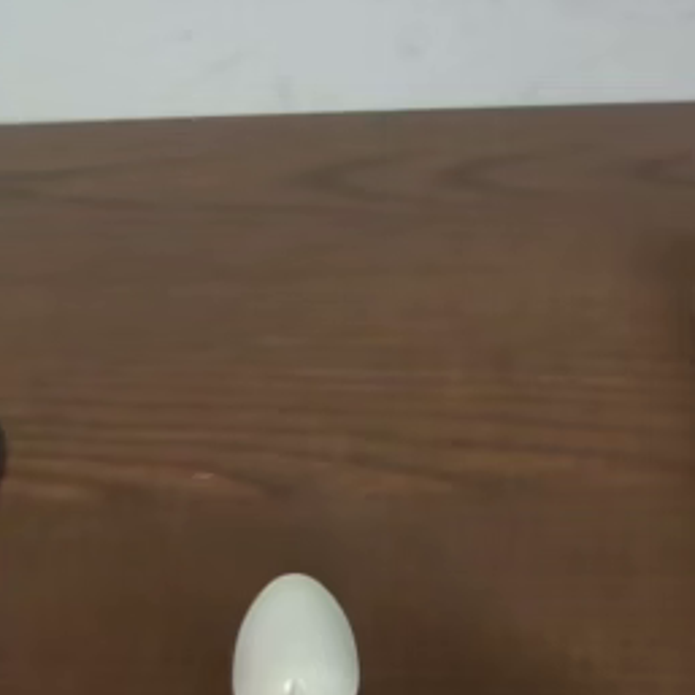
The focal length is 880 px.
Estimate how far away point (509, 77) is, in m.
0.598
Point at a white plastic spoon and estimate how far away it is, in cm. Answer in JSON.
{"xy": [296, 653], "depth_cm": 26.7}
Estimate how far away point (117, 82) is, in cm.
59.9
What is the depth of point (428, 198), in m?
0.510
